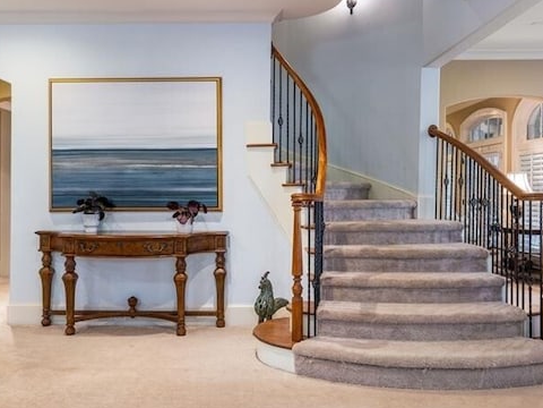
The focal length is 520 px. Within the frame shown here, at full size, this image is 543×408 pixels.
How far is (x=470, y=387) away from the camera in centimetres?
316

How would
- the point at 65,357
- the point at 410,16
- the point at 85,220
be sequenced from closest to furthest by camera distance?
the point at 65,357, the point at 85,220, the point at 410,16

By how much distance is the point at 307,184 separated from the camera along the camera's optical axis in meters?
4.55

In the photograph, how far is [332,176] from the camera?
596 cm

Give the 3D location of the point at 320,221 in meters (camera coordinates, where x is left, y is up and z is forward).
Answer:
(-0.35, -0.13, 3.71)

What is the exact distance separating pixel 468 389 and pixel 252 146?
99.1 inches

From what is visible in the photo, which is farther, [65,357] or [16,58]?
[16,58]

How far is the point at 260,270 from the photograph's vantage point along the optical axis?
4624 millimetres

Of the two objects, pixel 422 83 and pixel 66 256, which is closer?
pixel 66 256

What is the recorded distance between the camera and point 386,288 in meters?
3.79

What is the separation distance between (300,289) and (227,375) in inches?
28.8

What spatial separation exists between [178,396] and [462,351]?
1756mm

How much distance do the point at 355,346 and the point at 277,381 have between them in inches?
21.6

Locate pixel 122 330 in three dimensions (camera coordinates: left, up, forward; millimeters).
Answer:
(1278, -1083, 4364)

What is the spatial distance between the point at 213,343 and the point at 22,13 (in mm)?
3271

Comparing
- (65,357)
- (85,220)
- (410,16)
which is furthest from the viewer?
(410,16)

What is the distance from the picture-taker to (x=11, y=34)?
4.50 metres

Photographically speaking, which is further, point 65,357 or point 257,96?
point 257,96

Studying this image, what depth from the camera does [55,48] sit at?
4.52 m

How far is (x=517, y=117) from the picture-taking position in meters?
7.96

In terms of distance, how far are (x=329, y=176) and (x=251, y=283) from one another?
188 cm

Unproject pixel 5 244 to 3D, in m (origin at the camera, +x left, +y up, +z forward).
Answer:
(3.66, -0.55, 6.90)

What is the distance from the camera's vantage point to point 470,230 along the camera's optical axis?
460 centimetres
